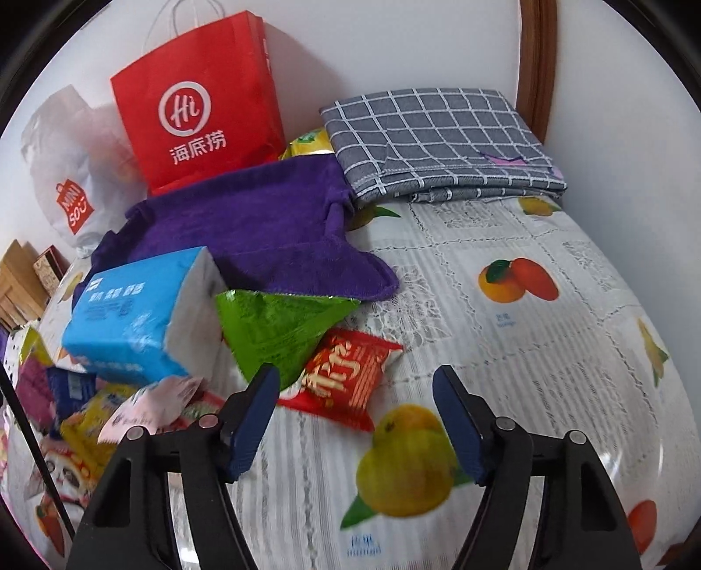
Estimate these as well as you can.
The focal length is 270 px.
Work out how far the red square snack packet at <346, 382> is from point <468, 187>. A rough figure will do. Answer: Approximately 261 millimeters
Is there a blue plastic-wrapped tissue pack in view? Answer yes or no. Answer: Yes
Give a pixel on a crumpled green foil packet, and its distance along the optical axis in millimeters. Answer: <276, 333>, 137 millimeters
